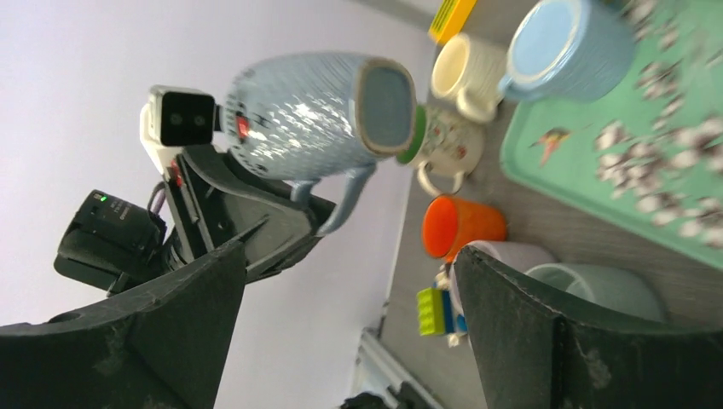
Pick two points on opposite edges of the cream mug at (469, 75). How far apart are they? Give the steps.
Physical size ≈ 10.4 cm
Edges: (458, 109), (482, 40)
Size in the image = √((482 − 458)² + (109 − 40)²) = 73 px
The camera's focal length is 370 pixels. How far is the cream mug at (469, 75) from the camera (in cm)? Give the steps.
Distance from the camera = focal length × physical size ÷ size in the image = 370 × 10.4 ÷ 73 = 52.7 cm
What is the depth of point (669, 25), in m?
0.35
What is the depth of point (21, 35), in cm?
59.5
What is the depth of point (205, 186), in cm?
25.0
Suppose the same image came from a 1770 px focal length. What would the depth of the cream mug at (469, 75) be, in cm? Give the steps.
Distance from the camera = focal length × physical size ÷ size in the image = 1770 × 10.4 ÷ 73 = 252.2 cm
